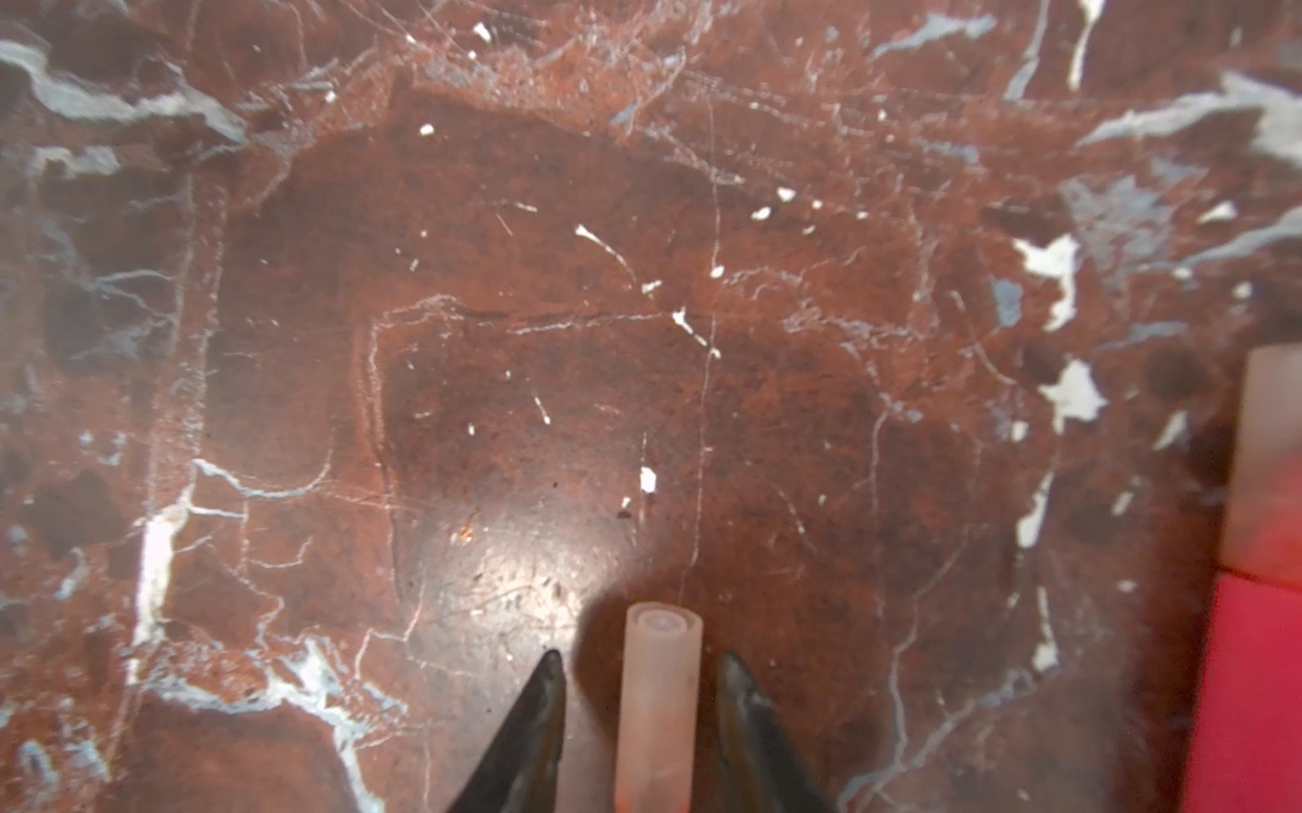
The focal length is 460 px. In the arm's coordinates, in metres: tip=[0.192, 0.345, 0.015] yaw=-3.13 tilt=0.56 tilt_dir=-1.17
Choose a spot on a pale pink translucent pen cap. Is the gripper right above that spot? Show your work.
Pale pink translucent pen cap: pixel (662, 628)
Going straight down, the gripper lands at: (628, 672)
Error right in the picture ~ 0.007 m
Error up in the picture ~ 0.009 m
Picture right, in the arm's axes = (cos(yaw), sin(yaw)) = (cos(-3.13), sin(-3.13)) = (-1.000, -0.012)
Picture up, in the arm's axes = (-sin(yaw), cos(yaw)) = (0.012, -1.000)
Move = error right * picture right + error up * picture up = 0.007 * (-1.000, -0.012) + 0.009 * (0.012, -1.000) = (-0.007, -0.009) m
Target = tip + move = (0.192, 0.345) + (-0.007, -0.009) = (0.185, 0.336) m
Length of the move = sqrt((-0.007)**2 + (-0.009)**2) = 0.011 m
Lined up (within 0.02 m)? 0.011 < 0.02, so yes
